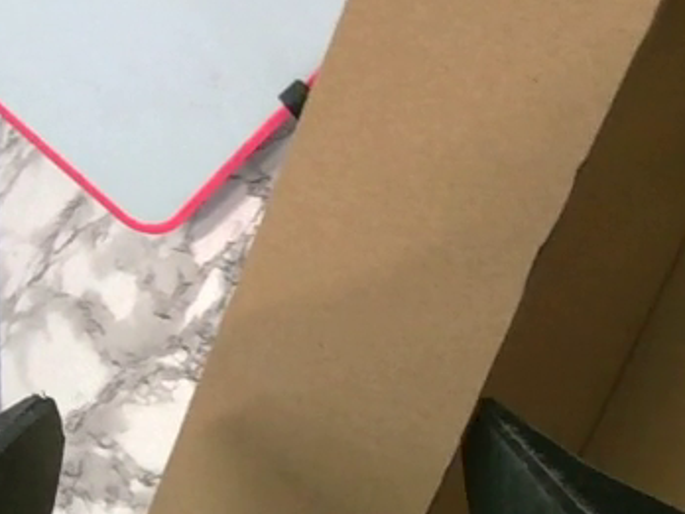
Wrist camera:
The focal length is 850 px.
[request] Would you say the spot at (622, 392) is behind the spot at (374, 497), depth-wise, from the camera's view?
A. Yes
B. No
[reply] A. Yes
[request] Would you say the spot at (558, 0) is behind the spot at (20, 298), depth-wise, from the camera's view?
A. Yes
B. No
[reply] B. No
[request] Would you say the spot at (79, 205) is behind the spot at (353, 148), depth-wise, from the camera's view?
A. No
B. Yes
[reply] B. Yes
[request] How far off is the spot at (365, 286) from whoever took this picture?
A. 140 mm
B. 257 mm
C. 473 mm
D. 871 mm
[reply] A. 140 mm
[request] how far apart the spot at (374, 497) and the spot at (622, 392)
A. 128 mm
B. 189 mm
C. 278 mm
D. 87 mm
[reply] B. 189 mm
